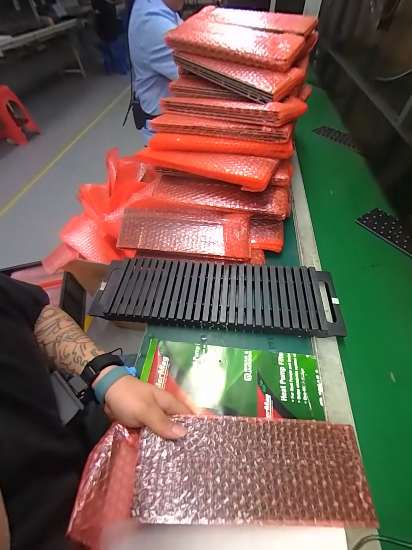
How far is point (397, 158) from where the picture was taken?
3.018 ft

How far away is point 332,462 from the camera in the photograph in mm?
284

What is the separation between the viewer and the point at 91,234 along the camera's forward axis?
828 mm

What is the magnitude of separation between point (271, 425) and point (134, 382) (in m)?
0.193

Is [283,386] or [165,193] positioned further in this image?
[165,193]

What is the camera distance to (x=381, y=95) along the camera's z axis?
3.406 feet

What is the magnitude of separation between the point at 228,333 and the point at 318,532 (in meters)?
0.260

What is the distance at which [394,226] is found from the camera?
56.3 centimetres

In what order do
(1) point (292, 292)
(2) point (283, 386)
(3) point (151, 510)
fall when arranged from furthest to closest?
(1) point (292, 292) → (2) point (283, 386) → (3) point (151, 510)

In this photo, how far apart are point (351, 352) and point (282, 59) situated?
66.2 cm

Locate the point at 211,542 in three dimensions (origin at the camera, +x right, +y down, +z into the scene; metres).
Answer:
(0.006, 0.317, 0.265)

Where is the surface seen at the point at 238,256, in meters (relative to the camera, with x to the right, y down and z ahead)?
(0.066, -0.039, 0.460)

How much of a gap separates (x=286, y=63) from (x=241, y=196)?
0.862 feet

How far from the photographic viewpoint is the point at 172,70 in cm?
92.9

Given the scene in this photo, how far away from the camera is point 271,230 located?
49.6cm

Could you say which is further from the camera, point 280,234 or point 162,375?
point 280,234

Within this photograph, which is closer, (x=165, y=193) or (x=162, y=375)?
(x=162, y=375)

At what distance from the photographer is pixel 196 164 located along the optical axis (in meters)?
0.445

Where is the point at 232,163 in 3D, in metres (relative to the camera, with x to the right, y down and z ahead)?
(0.052, -0.216, 0.433)

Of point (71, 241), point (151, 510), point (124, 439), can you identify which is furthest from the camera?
point (71, 241)

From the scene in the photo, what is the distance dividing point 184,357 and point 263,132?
17.40 inches

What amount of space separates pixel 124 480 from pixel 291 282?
38.5 centimetres

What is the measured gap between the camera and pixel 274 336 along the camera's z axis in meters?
0.404
